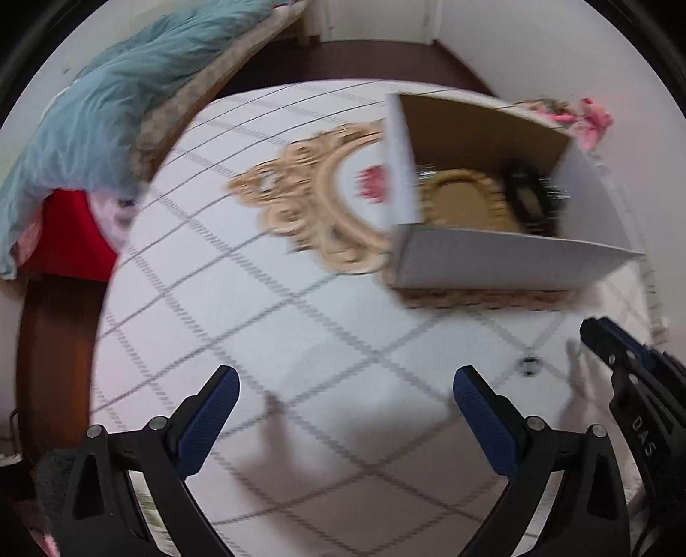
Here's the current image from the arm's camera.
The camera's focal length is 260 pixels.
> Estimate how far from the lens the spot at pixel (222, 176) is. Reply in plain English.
212 millimetres from the camera.
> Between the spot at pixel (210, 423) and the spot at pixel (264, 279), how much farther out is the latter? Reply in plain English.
Just about 92 millimetres.
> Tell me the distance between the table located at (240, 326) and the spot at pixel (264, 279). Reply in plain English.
Around 35 millimetres, point to point.
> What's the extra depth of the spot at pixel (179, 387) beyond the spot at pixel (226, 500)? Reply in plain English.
It's 28 millimetres farther away.
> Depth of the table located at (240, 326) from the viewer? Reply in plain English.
Maybe 160 millimetres.
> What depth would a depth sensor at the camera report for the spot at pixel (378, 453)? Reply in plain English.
Its depth is about 129 millimetres.
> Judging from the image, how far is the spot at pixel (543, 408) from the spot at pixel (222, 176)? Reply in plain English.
Around 324 millimetres.
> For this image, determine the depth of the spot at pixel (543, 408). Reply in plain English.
Depth: 129 millimetres.
